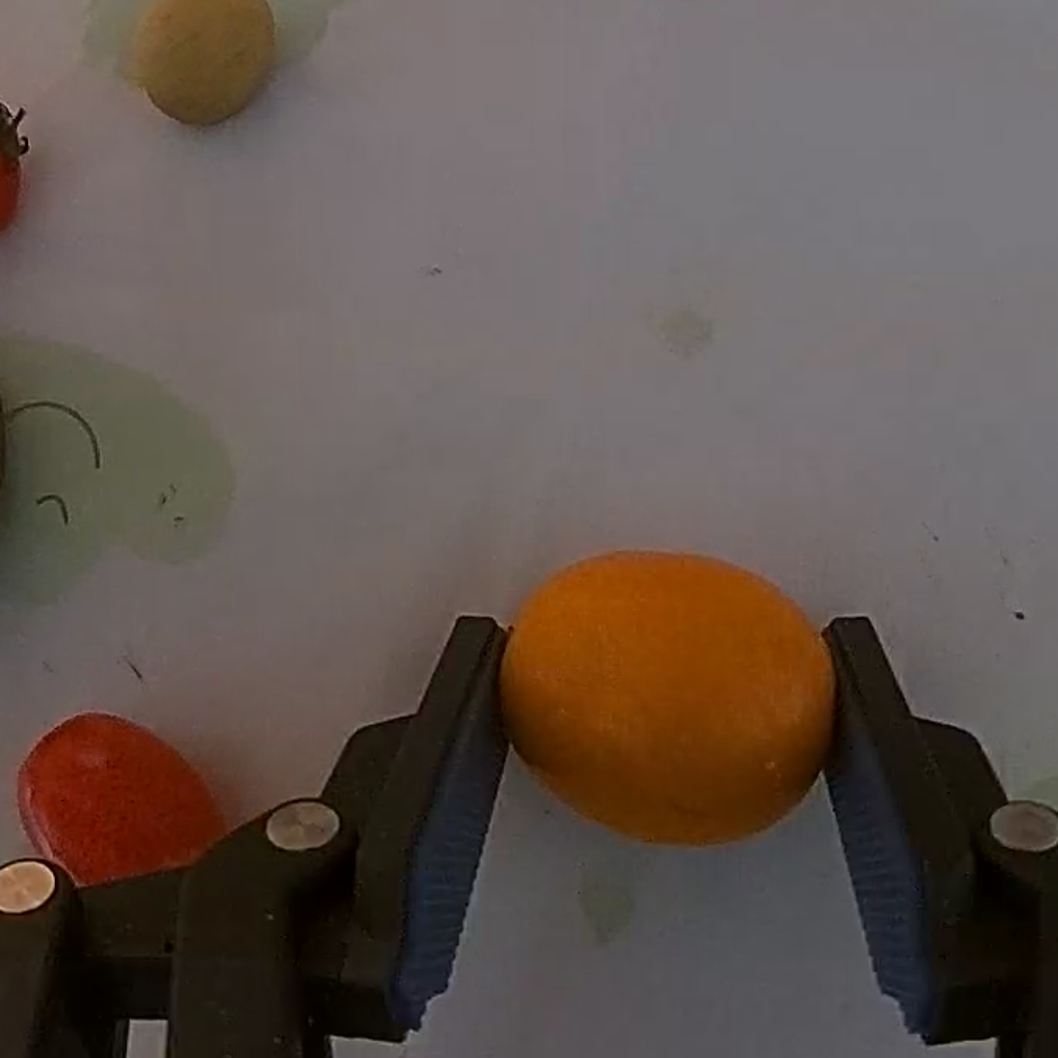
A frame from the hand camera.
### Project the centers of the pale small fruit located at (207, 32) and the orange located at (667, 689) onto the image's horizontal axis. Which end of the resulting interval, left or right, comes from the pale small fruit located at (207, 32)?
Left.

### Which side of the pale small fruit located at (207, 32), left or right as the camera sees it, would you poke so that it slides farther from the orange located at (667, 689)?
Right.

